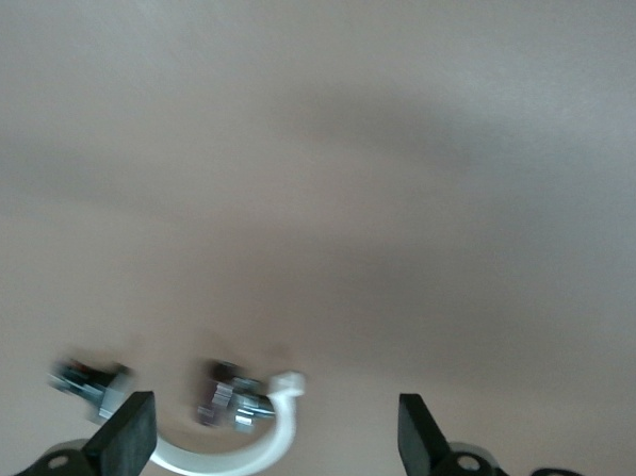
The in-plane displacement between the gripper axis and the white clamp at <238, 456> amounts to 2.4 inches to the left and 7.1 inches down.
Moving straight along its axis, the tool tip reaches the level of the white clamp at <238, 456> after 10.9 inches.
